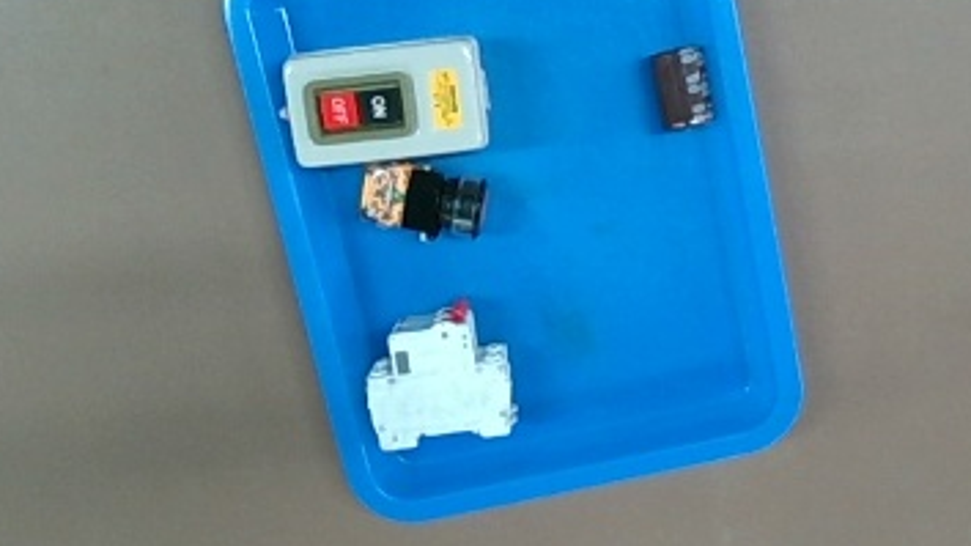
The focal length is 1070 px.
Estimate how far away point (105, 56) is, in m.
0.586
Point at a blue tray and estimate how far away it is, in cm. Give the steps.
Position in the image: (621, 264)
Opposite edges: (285, 242), (757, 142)
Span in pixels = sqrt((757 - 285)^2 + (242 - 142)^2) = 482 px
Physical span ≈ 26.1 cm
Depth = focal length * physical span / span in pixels = 1070 * 26.1 / 482 = 57.9 cm
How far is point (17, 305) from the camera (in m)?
0.612
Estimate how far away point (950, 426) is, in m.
0.638
